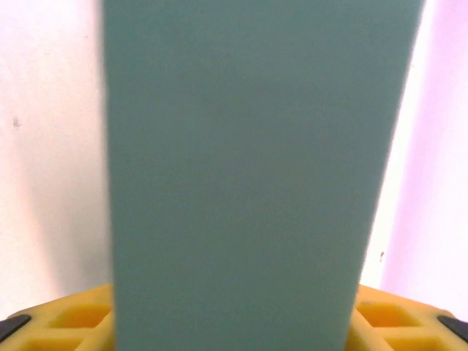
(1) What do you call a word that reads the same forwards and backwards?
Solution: A word that reads the same in both directions is called a palindrome.
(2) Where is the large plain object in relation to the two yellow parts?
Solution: Between them
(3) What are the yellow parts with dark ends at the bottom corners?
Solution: They look like the fingers of the gripper.
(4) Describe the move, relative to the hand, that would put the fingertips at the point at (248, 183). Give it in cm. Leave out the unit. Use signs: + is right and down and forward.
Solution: 0.1, -5.1, -2.6
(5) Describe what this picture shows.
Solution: A plain grey-green block-like object fills the middle of a close-up view, with yellow gripper fingers at the bottom corners and a bright whitish and pinkish background.
